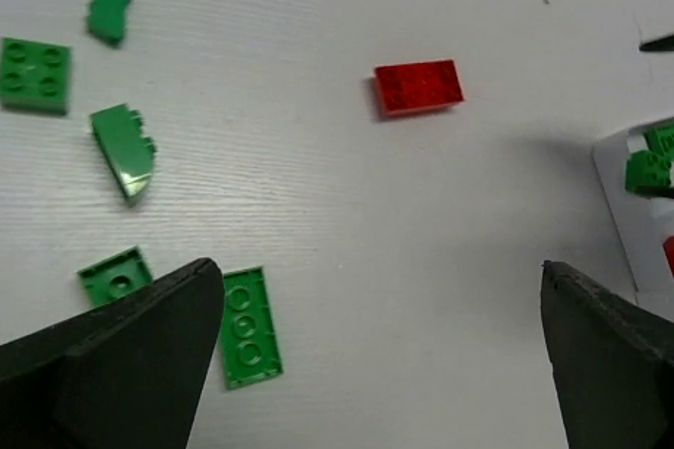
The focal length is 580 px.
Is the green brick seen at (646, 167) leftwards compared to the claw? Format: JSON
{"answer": false}
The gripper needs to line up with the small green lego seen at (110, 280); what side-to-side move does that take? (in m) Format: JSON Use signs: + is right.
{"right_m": -0.14}
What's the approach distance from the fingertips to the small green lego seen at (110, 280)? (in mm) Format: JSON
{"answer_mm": 75}
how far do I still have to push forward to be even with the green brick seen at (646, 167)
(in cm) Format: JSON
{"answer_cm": 25}
